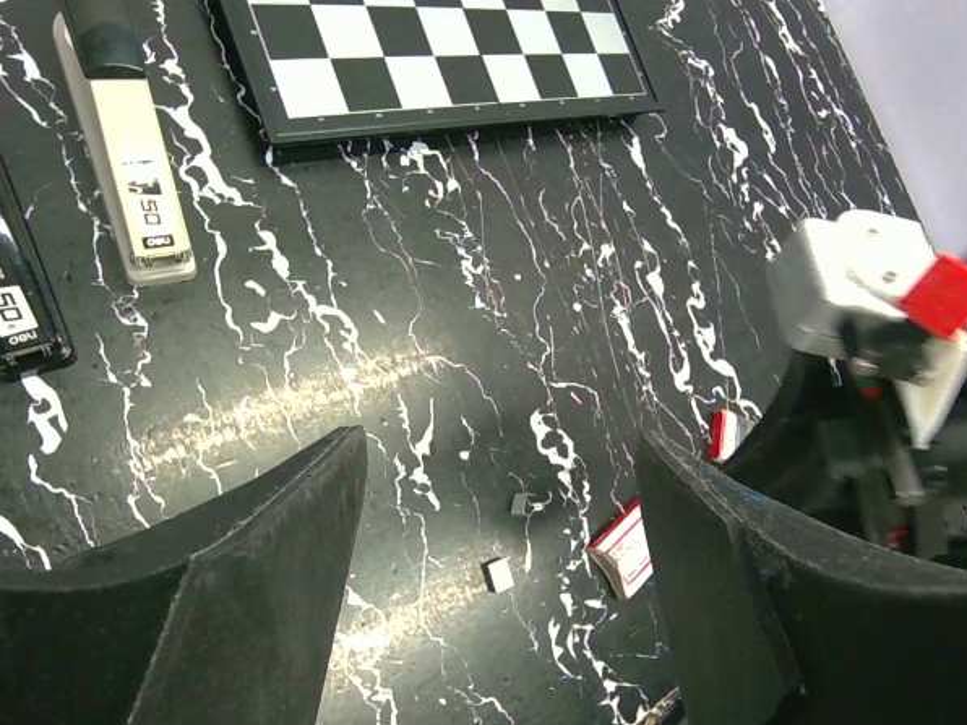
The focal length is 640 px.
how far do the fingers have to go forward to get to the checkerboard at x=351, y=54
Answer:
307 mm
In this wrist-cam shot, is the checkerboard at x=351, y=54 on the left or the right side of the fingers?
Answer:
left
